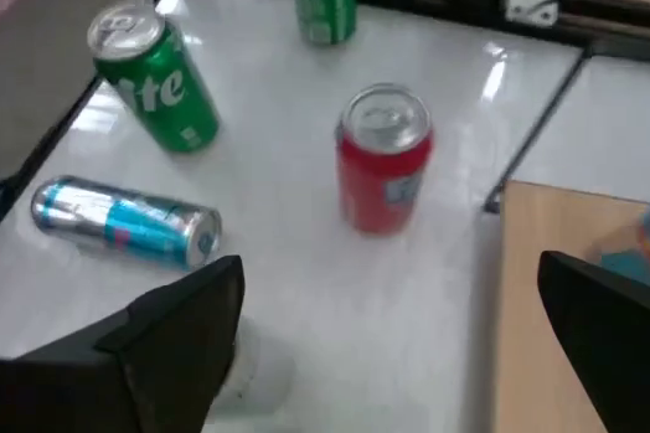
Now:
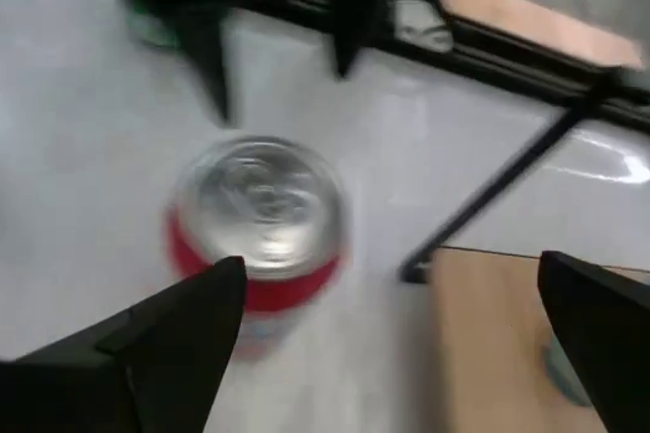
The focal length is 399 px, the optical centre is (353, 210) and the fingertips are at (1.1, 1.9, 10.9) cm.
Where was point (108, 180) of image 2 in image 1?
[292, 131]
